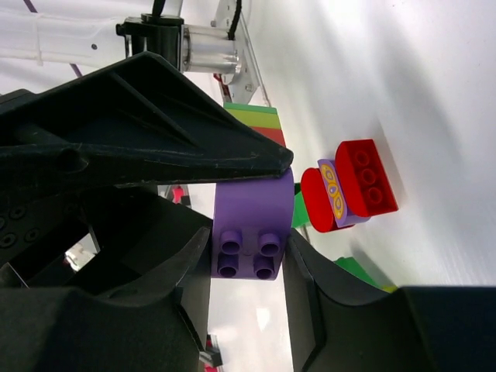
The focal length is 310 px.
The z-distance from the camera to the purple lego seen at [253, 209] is 12.3 cm.
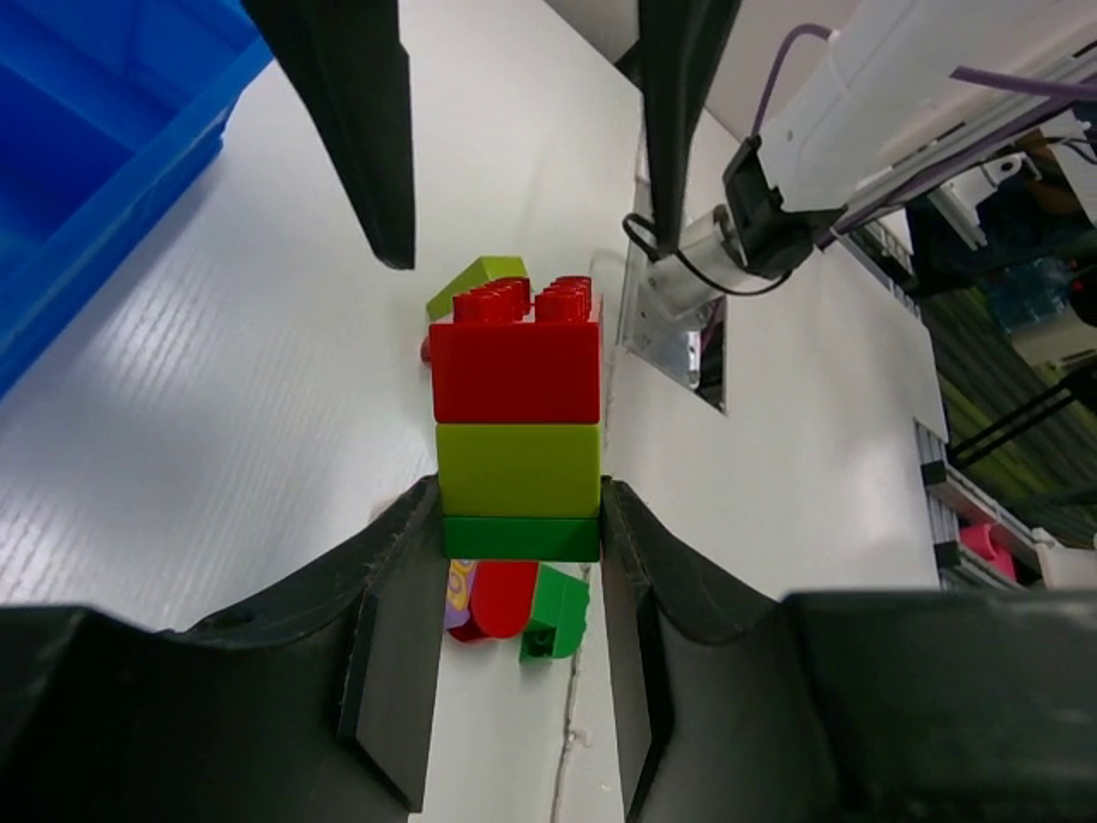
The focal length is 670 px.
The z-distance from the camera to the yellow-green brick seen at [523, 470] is 13.1 cm.
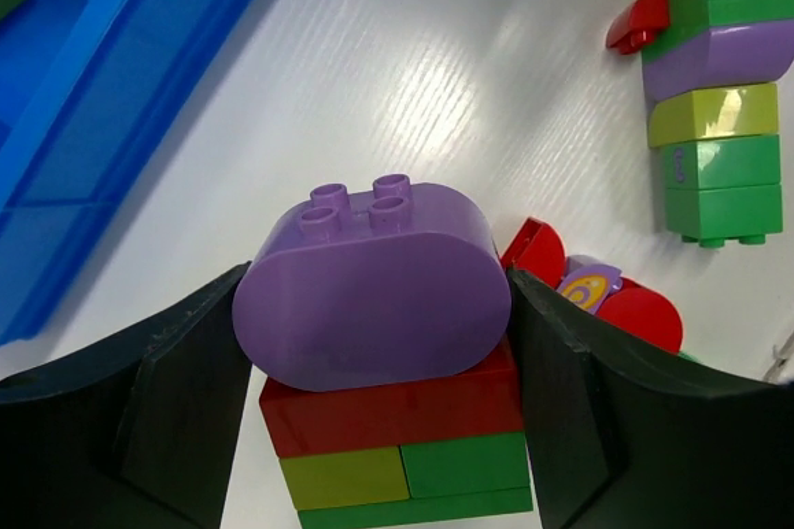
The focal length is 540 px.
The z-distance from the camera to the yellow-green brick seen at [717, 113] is 20.4 cm.
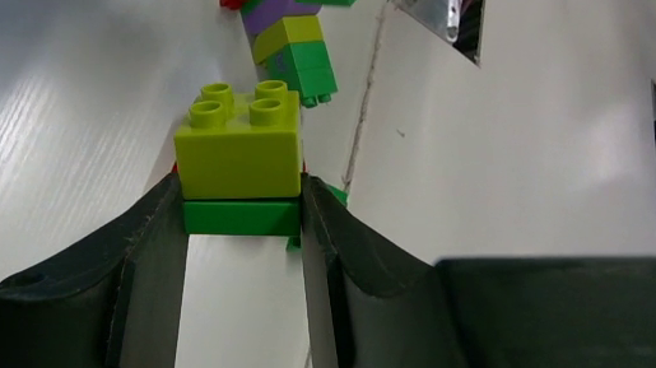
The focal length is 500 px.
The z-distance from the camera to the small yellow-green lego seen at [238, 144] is 12.7 cm.
